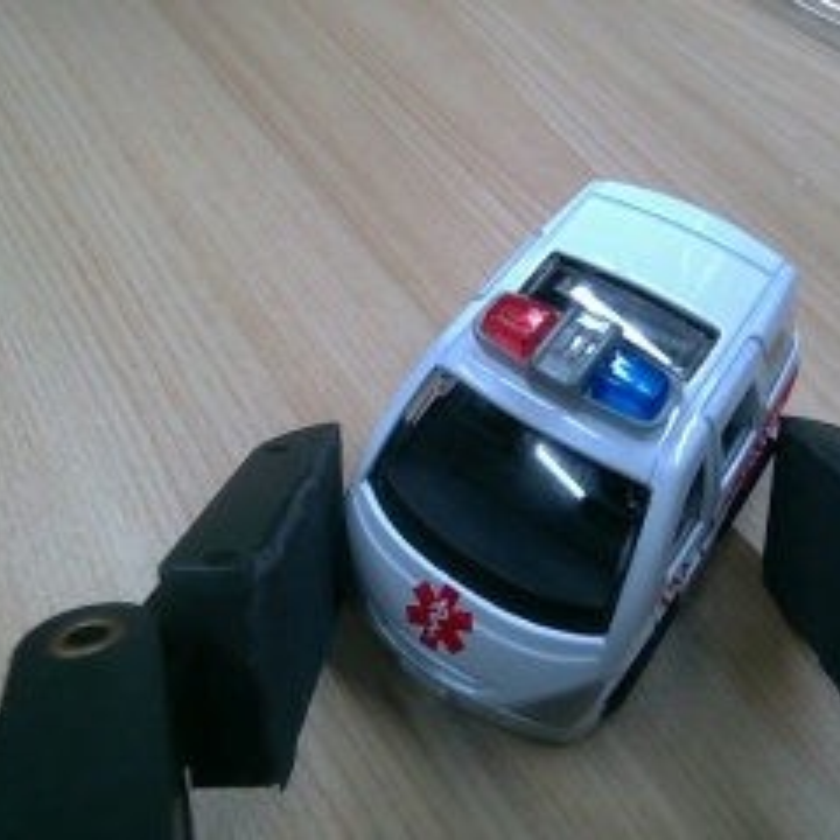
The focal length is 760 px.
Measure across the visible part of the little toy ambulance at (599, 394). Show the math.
True size: about 6.0 cm
Endpoints: (427, 687), (706, 214)
Apparent size = sqrt((706 - 427)^2 + (687 - 214)^2) = 549 px
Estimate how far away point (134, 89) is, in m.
0.17
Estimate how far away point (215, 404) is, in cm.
12.4
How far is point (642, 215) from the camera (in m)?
0.09
